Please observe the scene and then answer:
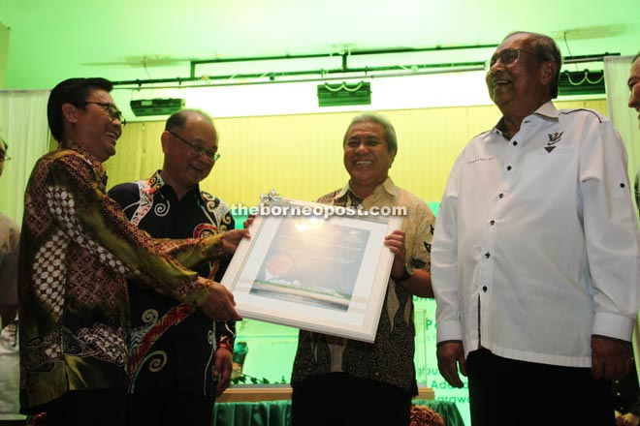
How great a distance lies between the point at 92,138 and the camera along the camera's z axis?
220 cm

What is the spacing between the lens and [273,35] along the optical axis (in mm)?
7254

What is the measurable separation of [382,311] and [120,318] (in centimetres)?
102

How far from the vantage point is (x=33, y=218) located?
5.99 ft

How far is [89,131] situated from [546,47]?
176 cm

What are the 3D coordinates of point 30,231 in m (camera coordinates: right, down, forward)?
(-0.93, 0.06, 1.82)

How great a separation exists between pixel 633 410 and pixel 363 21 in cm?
549

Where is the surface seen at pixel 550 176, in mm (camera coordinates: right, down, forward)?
(754, -119, 1855)

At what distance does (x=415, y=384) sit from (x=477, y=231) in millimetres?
730

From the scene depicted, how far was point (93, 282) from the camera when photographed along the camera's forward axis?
1.83m

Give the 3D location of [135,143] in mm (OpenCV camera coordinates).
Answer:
(-3045, -1143, 9336)

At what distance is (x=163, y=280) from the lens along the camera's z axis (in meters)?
2.01

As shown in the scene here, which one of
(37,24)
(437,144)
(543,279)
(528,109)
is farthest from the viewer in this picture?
(437,144)

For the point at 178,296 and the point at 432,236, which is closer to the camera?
the point at 178,296

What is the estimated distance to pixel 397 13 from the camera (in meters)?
6.69

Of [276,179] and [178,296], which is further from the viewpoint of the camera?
[276,179]

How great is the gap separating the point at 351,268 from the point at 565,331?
0.78m

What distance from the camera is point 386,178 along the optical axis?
2676 mm

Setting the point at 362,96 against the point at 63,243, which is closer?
the point at 63,243

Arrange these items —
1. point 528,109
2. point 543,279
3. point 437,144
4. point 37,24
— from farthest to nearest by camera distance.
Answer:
point 437,144
point 37,24
point 528,109
point 543,279

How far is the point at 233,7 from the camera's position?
6547 millimetres

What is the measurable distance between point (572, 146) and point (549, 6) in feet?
17.6

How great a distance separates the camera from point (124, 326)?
6.09 ft
